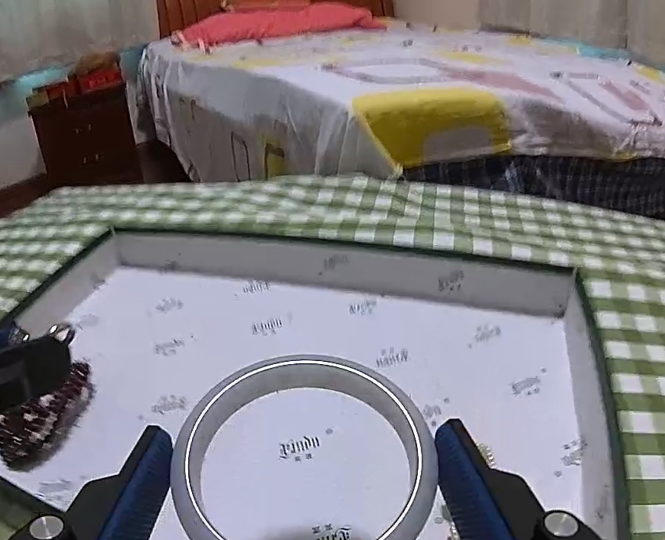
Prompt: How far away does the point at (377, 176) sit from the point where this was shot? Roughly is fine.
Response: approx. 51 centimeters

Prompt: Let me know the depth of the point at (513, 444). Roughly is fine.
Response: approx. 19 centimeters

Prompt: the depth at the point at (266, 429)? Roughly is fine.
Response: approx. 21 centimeters

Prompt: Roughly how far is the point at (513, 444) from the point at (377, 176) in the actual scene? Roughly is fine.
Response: approx. 37 centimeters

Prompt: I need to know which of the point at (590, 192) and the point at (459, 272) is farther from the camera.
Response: the point at (590, 192)

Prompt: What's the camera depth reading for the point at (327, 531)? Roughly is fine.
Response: approx. 16 centimeters

